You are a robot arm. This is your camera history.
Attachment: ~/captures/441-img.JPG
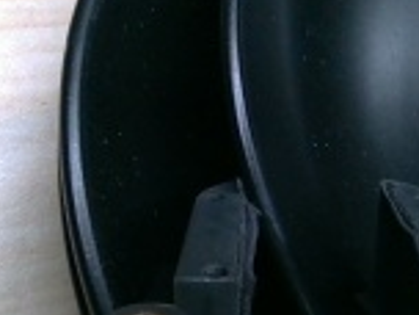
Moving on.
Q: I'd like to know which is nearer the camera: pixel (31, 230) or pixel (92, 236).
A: Pixel (92, 236)
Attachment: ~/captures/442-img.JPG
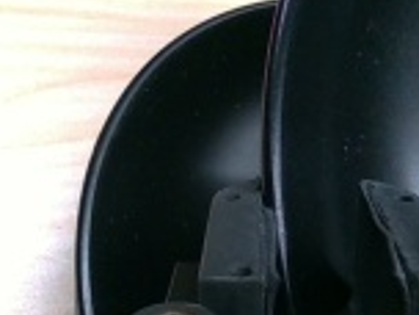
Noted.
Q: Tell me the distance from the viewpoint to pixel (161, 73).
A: 17.0 centimeters
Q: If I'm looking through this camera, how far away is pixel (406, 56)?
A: 13.6 centimeters
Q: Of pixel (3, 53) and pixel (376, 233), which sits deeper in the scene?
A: Pixel (3, 53)
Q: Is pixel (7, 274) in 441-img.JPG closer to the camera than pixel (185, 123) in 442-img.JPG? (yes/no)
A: Yes
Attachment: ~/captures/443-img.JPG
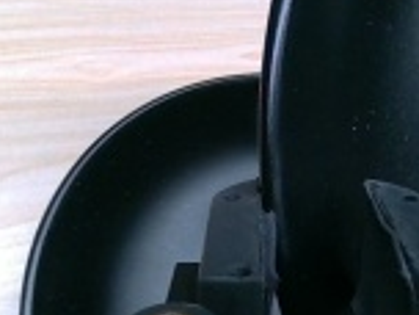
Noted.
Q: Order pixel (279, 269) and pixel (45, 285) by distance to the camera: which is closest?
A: Pixel (279, 269)
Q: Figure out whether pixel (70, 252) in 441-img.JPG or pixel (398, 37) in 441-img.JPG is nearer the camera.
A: Pixel (70, 252) in 441-img.JPG
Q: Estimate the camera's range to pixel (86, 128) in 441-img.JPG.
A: 9.9 centimeters
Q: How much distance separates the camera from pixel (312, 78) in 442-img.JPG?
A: 11.7 centimeters
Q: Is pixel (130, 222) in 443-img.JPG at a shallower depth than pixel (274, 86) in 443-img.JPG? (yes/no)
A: No
